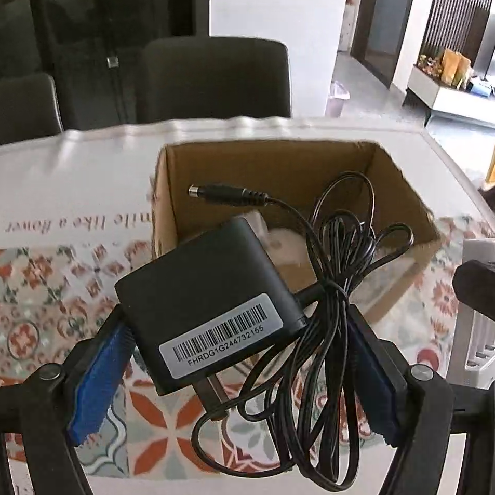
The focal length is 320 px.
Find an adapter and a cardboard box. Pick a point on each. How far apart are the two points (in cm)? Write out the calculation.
Adapter: at (211, 302), depth: about 9.6 cm
Cardboard box: at (294, 171), depth: about 34.1 cm
Difference in the image plane: about 11.0 cm
Depth difference = 34.1 - 9.6 = 24.5 cm
Total distance = sqrt(difference in the image plane^2 + depth difference^2) = sqrt(11.0^2 + 24.5^2) = 26.9 cm
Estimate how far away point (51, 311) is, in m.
0.338
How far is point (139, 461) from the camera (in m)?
0.238
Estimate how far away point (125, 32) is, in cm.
121.9
